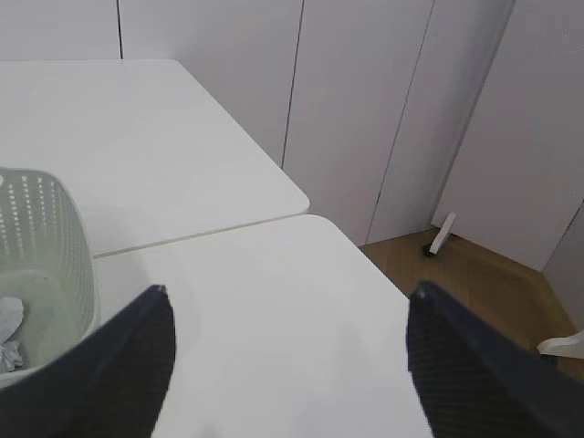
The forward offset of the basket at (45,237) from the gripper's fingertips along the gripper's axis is 24 cm.
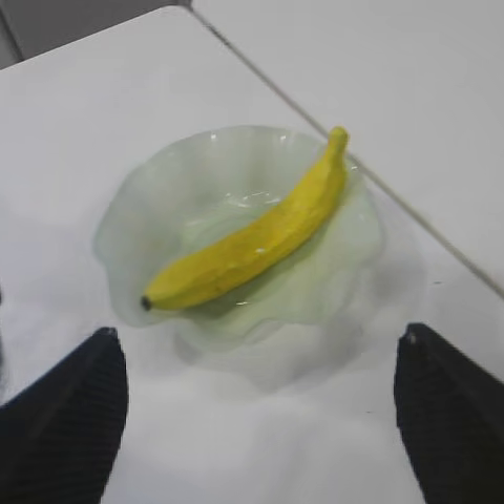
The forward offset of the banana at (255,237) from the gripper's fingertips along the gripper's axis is 28 cm.
